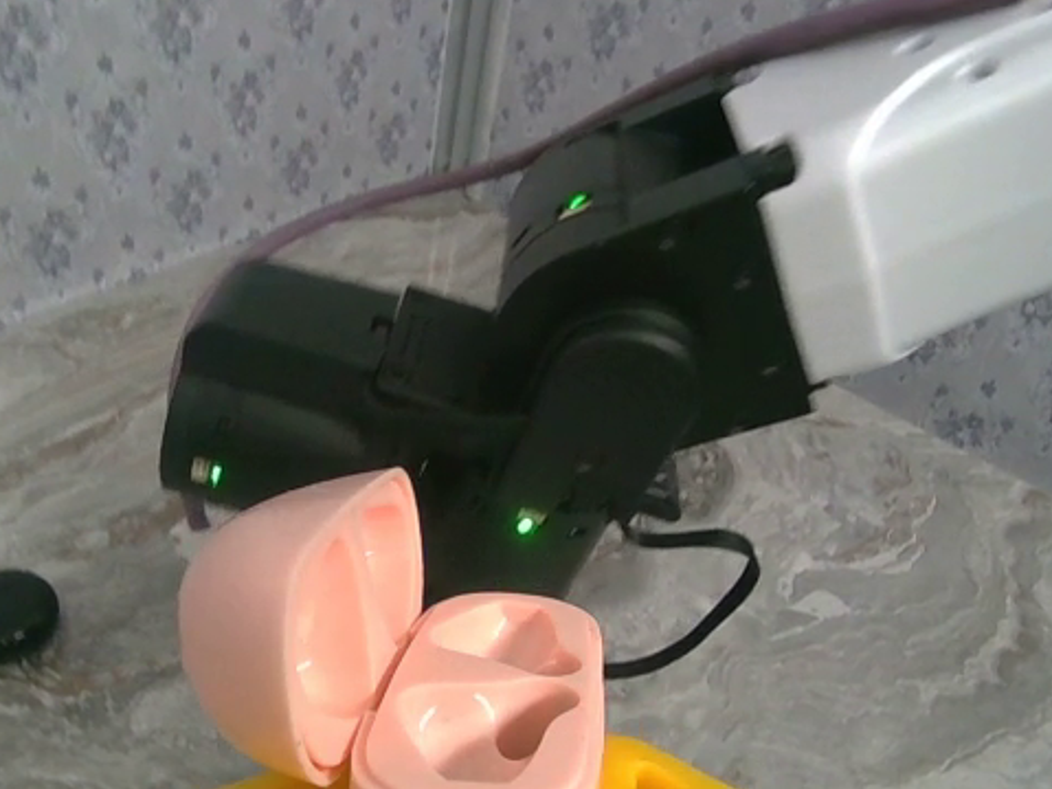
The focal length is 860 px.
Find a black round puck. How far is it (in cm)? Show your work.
Pixel: (3, 616)
Opposite edges: (0, 572), (0, 662)
Size in the image = 662 - 572 = 90 px
Real size ≈ 4.3 cm
Depth = focal length * real size / size in the image = 860 * 4.3 / 90 = 41.1 cm
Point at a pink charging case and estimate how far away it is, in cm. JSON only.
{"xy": [457, 713], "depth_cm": 7.5}
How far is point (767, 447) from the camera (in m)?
0.60
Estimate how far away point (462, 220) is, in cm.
79.8
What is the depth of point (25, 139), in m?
0.55
